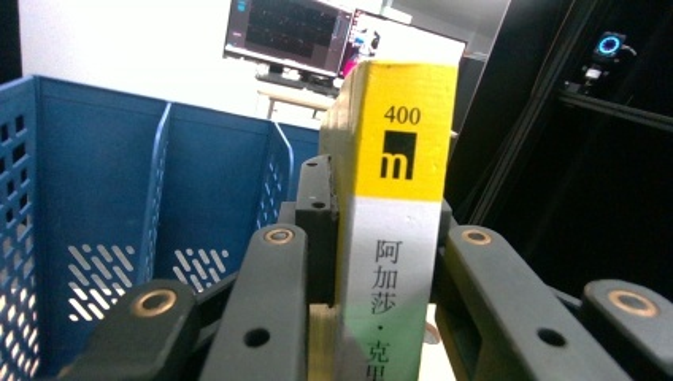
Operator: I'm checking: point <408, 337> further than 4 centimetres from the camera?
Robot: yes
